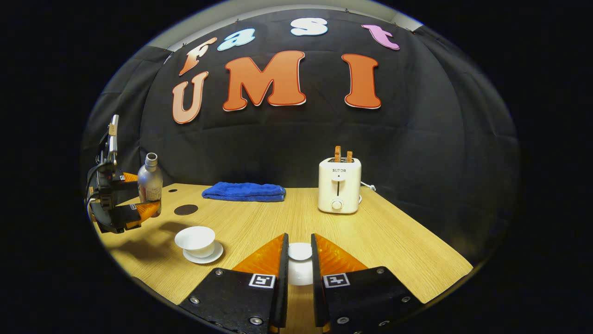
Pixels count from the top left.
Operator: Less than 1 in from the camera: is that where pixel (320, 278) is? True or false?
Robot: false
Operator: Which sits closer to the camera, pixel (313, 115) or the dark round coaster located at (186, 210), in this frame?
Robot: the dark round coaster located at (186, 210)
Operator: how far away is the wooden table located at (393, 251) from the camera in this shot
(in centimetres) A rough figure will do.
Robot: 21 cm
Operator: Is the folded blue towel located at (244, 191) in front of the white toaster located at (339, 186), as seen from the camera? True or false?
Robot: false
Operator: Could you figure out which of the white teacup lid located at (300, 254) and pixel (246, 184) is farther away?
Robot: pixel (246, 184)
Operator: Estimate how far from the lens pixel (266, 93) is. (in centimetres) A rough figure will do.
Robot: 55 cm
